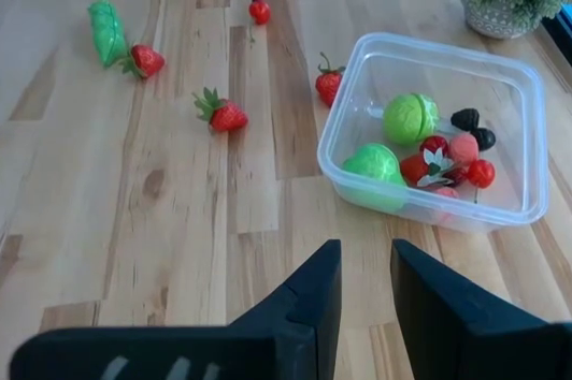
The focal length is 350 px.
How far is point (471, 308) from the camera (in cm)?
6.4
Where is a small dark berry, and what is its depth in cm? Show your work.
Pixel: (466, 118)
Edges: (451, 120), (478, 120)
Size in pixels = 478 − 451 = 27 px
Real size ≈ 2.6 cm
Depth = focal length × real size ÷ size in pixels = 350 × 2.6 ÷ 27 = 33.7 cm
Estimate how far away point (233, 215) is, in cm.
29.5
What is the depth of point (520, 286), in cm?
28.3
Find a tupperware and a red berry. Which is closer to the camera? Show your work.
Tupperware: at (399, 64), depth ≈ 35.6 cm
Red berry: at (480, 172), depth ≈ 31.0 cm
Depths: 31.0 < 35.6
Answer: red berry
